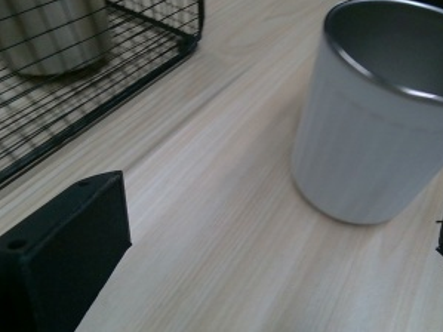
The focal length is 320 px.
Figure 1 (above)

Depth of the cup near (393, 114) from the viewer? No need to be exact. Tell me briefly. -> 0.12 meters or so.
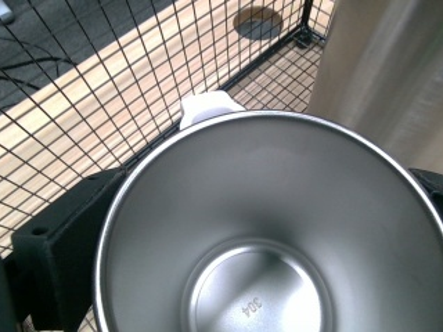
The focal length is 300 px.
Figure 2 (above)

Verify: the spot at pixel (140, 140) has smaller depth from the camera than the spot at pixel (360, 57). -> no
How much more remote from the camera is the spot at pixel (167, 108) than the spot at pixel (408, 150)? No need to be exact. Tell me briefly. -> 0.12 meters, approximately.
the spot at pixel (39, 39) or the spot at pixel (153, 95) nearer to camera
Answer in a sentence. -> The spot at pixel (153, 95) is closer.
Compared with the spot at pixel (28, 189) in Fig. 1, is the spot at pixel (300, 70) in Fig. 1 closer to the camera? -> no
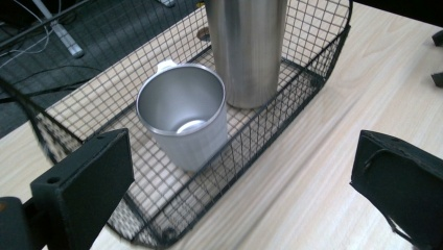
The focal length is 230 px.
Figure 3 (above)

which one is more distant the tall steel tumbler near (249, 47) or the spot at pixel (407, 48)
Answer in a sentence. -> The spot at pixel (407, 48) is more distant.
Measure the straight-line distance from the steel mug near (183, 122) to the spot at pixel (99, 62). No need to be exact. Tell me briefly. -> 1.28 meters or so.
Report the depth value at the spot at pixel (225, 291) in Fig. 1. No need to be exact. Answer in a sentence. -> It's about 0.17 meters away.
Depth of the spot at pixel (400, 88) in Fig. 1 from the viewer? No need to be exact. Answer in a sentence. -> That's 0.12 meters.
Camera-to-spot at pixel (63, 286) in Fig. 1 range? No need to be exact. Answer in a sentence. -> I'd say 0.07 meters.
